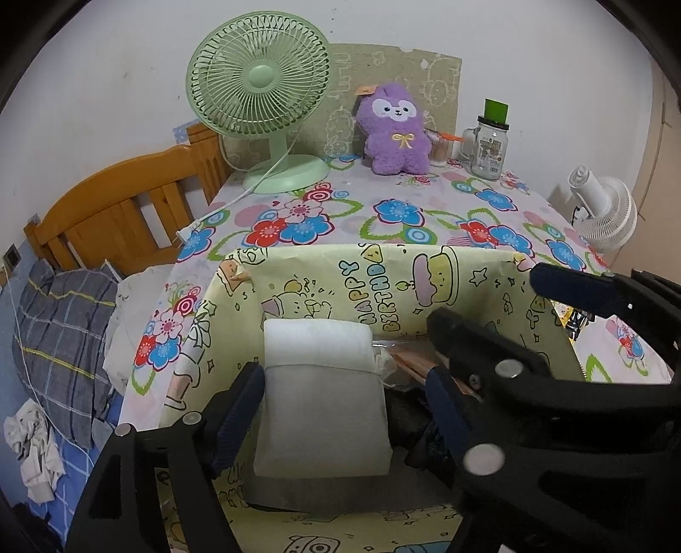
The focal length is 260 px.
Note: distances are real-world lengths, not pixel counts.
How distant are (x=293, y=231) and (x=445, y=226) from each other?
208mm

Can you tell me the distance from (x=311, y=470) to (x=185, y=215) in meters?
0.68

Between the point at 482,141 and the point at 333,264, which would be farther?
the point at 482,141

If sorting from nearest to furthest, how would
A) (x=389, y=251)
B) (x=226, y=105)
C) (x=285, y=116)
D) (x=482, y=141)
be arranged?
(x=389, y=251) < (x=226, y=105) < (x=285, y=116) < (x=482, y=141)

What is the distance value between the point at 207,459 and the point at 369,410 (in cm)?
8.3

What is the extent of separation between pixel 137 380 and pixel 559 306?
411 millimetres

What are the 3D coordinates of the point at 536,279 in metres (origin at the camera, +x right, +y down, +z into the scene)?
(0.106, -0.010, 0.115)

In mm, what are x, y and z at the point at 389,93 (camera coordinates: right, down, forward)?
(97, -425, 418)

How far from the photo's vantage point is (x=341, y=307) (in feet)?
0.57

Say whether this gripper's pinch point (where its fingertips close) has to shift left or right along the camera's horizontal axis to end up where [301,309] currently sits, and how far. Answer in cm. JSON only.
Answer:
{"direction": "left", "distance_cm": 2.8}

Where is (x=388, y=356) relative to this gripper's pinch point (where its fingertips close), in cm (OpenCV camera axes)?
(3.0, 0.3, 3.5)

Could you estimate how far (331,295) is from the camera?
0.17 metres

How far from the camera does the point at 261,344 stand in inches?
6.98

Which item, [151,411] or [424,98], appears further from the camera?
[424,98]

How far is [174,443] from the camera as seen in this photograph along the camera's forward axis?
6.0 cm

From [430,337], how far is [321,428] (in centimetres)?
6.5

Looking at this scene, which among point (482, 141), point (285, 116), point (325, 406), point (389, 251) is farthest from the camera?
point (482, 141)

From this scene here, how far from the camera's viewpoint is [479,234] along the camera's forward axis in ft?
1.07

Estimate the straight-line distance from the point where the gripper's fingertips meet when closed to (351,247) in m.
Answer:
0.07

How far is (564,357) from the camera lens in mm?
98

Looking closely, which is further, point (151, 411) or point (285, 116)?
point (285, 116)

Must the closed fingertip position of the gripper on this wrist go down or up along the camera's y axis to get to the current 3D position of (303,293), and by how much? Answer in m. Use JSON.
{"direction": "up", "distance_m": 0.037}

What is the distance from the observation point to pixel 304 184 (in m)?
0.43

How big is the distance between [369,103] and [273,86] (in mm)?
235

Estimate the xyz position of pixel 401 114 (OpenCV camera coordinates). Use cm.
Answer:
(11.2, -35.4, 40.8)

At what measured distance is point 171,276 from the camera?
28.8cm

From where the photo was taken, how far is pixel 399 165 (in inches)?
17.64
